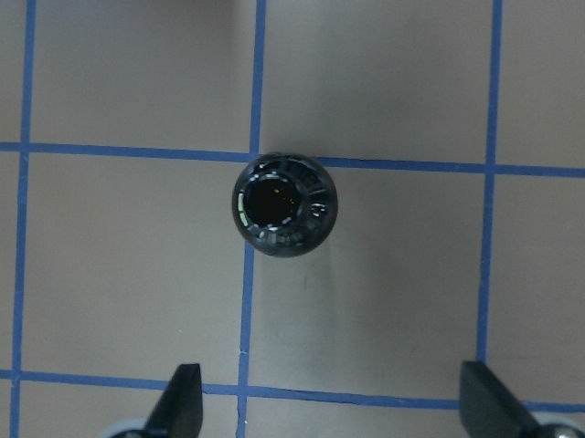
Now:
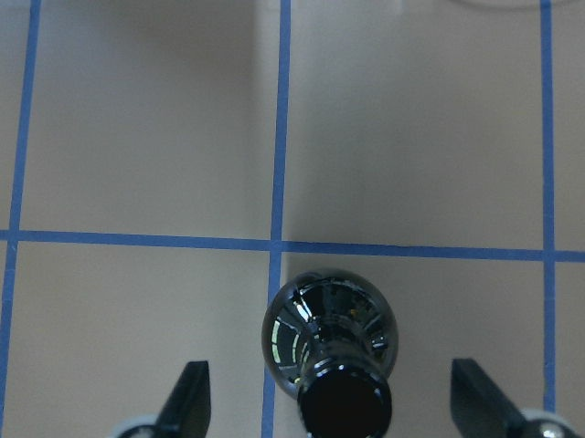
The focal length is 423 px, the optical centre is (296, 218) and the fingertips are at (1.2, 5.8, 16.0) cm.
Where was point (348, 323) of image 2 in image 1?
[295, 183]
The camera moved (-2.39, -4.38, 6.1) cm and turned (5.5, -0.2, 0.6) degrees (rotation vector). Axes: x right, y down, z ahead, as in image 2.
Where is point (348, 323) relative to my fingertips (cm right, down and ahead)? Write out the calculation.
In image 1: (295, 183)
Lens distortion: small
Corrected for the turn = (295, 183) rotated by (-5.5, 0.2, -0.6) degrees = (296, 224)
Shift in y = 224 − 323 = -99 px
Pixels from centre = 224 − 218 = 6 px
Depth = (focal length × move down − pixels from centre × move ahead) / shift = (423 × (-4.38) − 6 × 6.1) / (-99) = (-1852.74 − 36.6) / (-99) = -1889.34 / (-99) = 19.1 cm
Right of the camera = (x − centre x) × depth / focal length = (348 − 296) × 19.1 / 423 = 2.3 cm
Down from the camera = (y − centre y) × depth / focal length = (323 − 218) × 19.1 / 423 = 4.7 cm
Offset = (right, down, depth) − fingertips = (2.3, 4.7, 19.1) − (1.2, 5.8, 16.0) = (1.1, -1.1, 3.1) cm
Between the fingers? no
